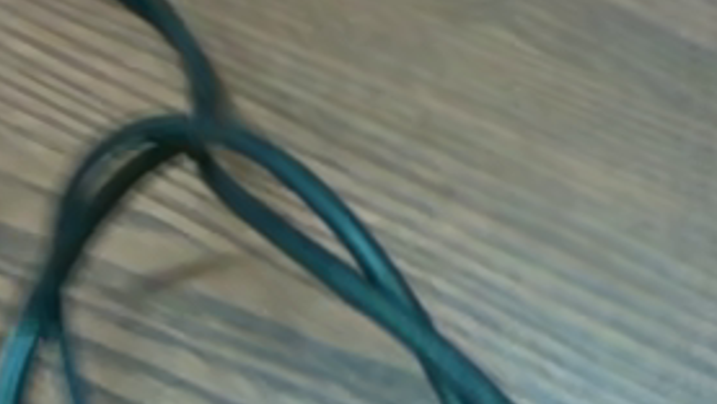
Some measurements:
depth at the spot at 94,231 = 0.187 meters.
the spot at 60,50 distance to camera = 0.216 meters.
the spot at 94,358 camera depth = 0.171 meters.
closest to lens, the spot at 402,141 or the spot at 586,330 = The spot at 586,330.
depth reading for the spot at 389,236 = 0.178 meters.
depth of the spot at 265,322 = 0.172 meters.
